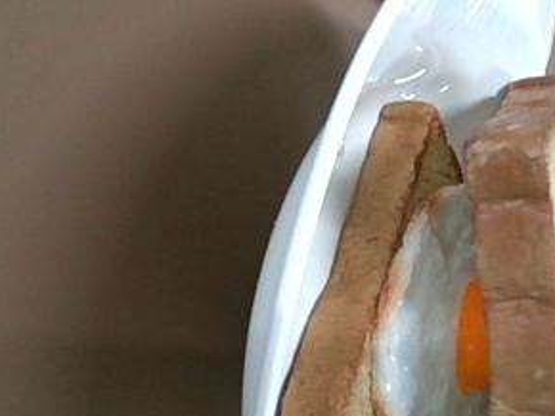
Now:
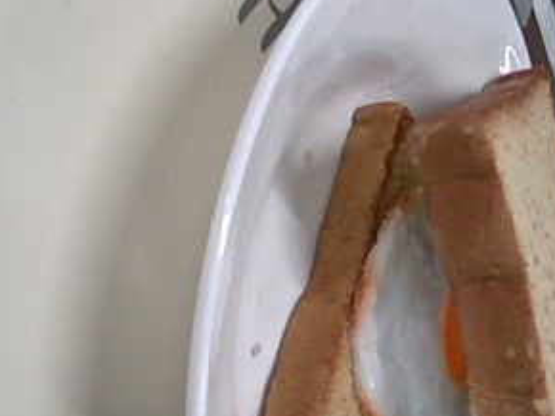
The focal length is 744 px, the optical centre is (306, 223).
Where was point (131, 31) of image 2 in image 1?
out of view
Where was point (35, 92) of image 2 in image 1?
out of view
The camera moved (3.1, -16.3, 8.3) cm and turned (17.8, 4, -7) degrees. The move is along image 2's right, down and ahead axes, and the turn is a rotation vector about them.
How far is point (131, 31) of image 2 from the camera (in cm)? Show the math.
Same point in image 1: out of view, so can't triangulate
Depth: about 14.8 cm
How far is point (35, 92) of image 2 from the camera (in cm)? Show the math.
Same point in image 1: out of view, so can't triangulate
Depth: about 13.0 cm
